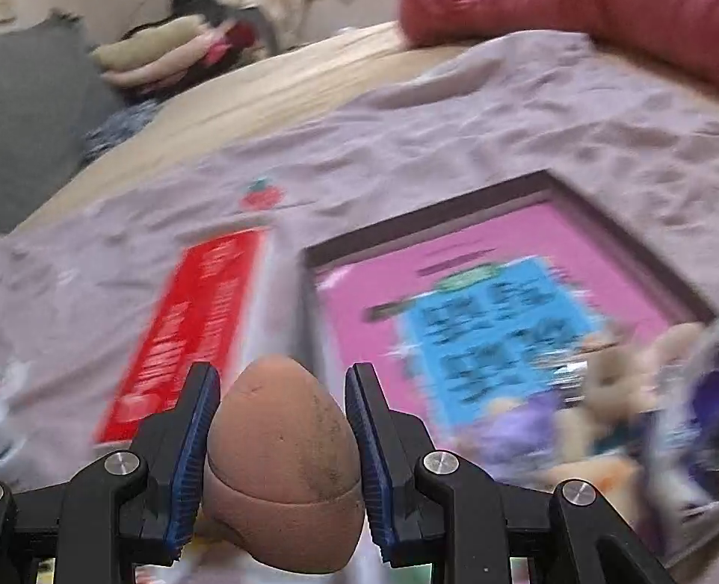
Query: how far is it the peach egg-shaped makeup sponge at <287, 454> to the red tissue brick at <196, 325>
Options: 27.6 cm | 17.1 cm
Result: 17.1 cm
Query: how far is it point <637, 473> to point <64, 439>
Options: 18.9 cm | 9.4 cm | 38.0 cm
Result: 38.0 cm
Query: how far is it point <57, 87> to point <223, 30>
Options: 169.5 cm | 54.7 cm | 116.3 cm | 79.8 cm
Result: 116.3 cm
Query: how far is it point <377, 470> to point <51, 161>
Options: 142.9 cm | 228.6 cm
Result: 142.9 cm
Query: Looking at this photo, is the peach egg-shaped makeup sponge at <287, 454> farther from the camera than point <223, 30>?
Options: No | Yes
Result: No
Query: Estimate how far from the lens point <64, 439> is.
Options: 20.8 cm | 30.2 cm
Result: 30.2 cm
